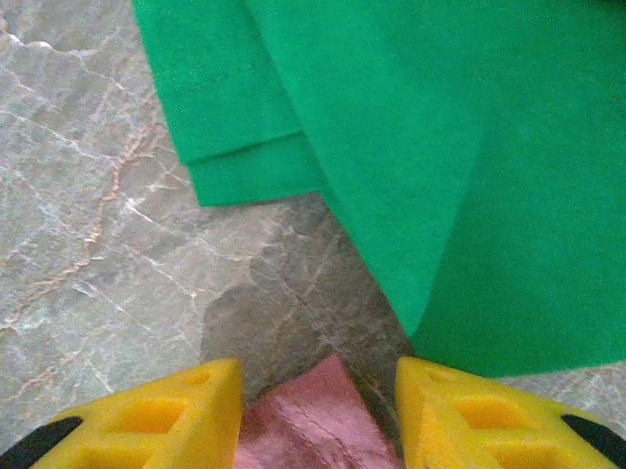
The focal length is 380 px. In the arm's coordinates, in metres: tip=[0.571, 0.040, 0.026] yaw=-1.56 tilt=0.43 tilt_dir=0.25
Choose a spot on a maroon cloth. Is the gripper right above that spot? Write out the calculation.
Maroon cloth: at (314, 422)
Going straight down, the gripper lands at: (318, 375)
Error right in the image ≈ 0.000 m
Error up in the image ≈ -0.010 m
Image right, in the arm's axes = (cos(yaw), sin(yaw)) = (cos(-1.56), sin(-1.56)) = (0.011, -1.000)
Image up, in the arm's axes = (-sin(yaw), cos(yaw)) = (1.000, 0.011)
Move = error right × image right + error up × image up = 0.000 × (0.011, -1.000) + (-0.010) × (1.000, 0.011) = (-0.010, 0.000) m
Goal = tip + move = (0.571, 0.040) + (-0.010, 0.000) = (0.561, 0.040) m
Distance to move = √((-0.010)² + 0.000²) = 0.010 m
Lined up (within 0.02 m)? 0.010 < 0.02, so yes
